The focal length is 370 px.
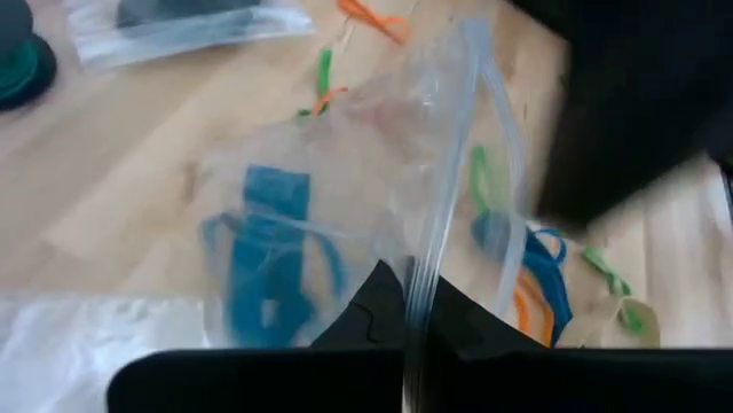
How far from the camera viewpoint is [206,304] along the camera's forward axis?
19.5cm

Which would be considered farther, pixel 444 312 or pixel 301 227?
pixel 301 227

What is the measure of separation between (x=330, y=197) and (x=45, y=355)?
16.3cm

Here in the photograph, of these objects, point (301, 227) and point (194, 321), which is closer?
point (194, 321)

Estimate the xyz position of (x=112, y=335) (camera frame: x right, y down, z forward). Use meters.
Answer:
(-0.121, 0.059, 0.173)

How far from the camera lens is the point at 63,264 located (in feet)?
0.588

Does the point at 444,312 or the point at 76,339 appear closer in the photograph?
the point at 444,312

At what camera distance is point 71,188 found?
7.69 inches

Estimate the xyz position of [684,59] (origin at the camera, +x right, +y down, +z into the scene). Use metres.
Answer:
(0.074, -0.036, 0.087)

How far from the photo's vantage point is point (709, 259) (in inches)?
15.47

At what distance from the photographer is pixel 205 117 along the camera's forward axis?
0.244 m

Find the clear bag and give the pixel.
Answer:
(344,207)

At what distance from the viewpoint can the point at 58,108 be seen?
0.211 metres

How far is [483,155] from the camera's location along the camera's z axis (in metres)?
0.329

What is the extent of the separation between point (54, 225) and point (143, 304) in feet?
0.199

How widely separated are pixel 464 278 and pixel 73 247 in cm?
23.3

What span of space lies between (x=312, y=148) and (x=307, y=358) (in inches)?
9.40

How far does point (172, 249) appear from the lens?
0.659 ft
